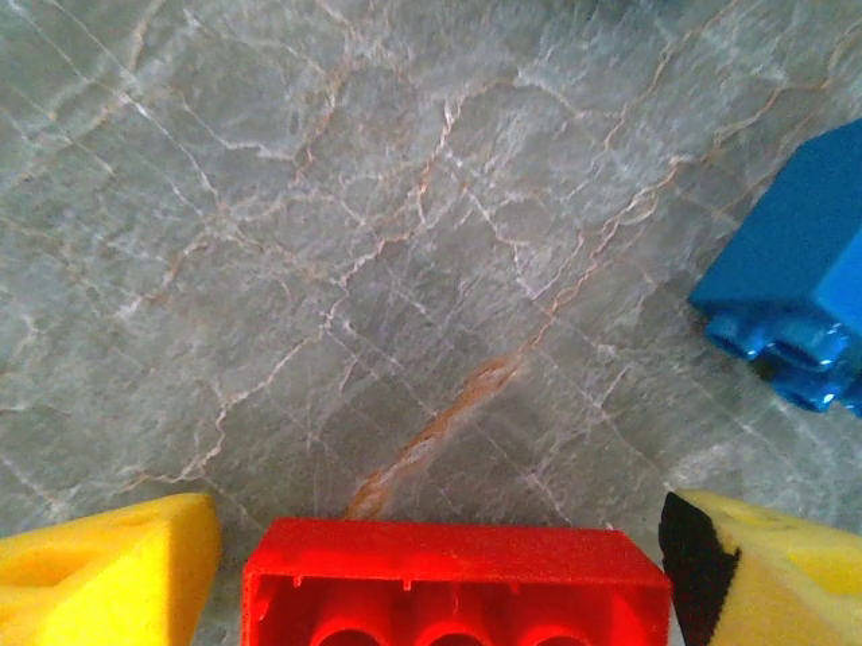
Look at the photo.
Depth to the red lego near 455,590, please.
8.4 centimetres
In the picture from the camera on the wrist, what's the up/down difference between the red lego near 455,590 and the gripper's direction line?
Down 0.3 centimetres
Which way is the red lego near 455,590 from the fingertips, left or right, and how far?
Right 0.4 centimetres
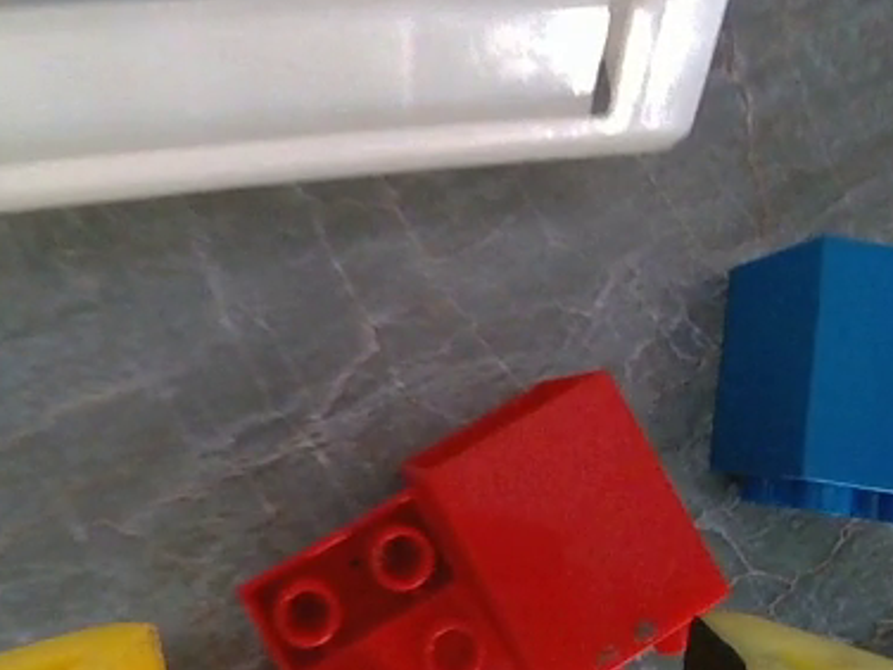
Depth to the containers near 276,72, please.
12.8 centimetres
In the picture from the camera on the wrist, what's the up/down difference between the containers near 276,72 and the gripper's direction line?
Up 4.7 centimetres
Which way is the containers near 276,72 from the fingertips, left or right, and how far?
Left 2.0 centimetres
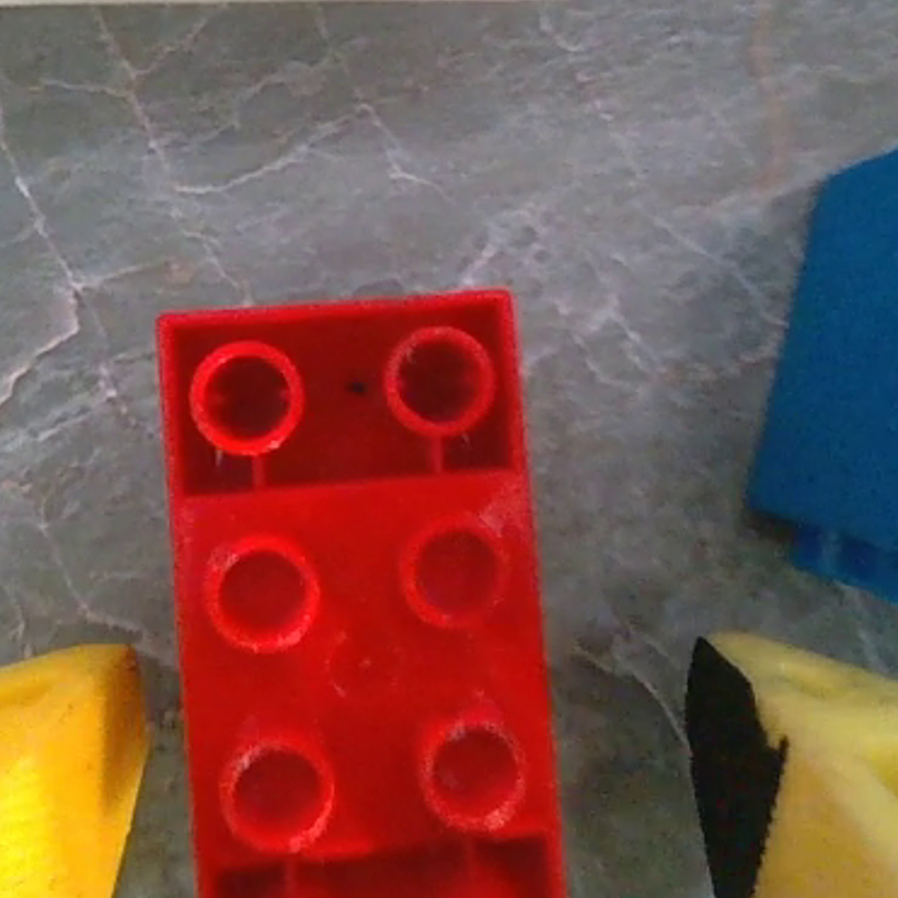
Depth to the red six-stud brick near 361,579, please.
8.1 centimetres
In the picture from the camera on the wrist, what's the up/down difference between the red six-stud brick near 361,579 and the gripper's direction line?
Up 1.8 centimetres
Which way is the red six-stud brick near 361,579 from the fingertips, left or right, and how far?
Left 0.4 centimetres
